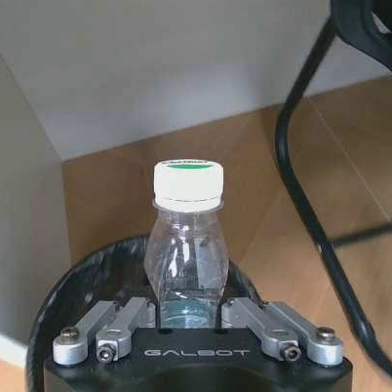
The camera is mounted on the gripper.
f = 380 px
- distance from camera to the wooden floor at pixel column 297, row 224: 72.1 centimeters
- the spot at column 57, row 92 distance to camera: 70.8 centimeters
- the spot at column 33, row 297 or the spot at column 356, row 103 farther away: The spot at column 356, row 103
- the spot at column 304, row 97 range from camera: 89.7 centimeters
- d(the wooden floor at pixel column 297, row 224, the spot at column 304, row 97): 33.5 centimeters
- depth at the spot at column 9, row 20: 57.4 centimeters
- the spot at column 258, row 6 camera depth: 68.3 centimeters
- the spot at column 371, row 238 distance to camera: 68.9 centimeters
